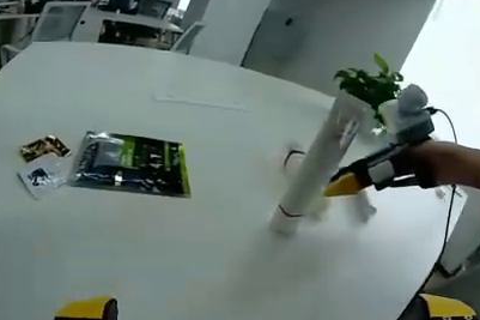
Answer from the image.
* **breadth of the tall white tube near (338, 132):** 37 mm.
* **foreground pick, the tall white tube near (338, 132) vs the green packet:** The tall white tube.
* **the potted plant distance from lens:** 957 mm.
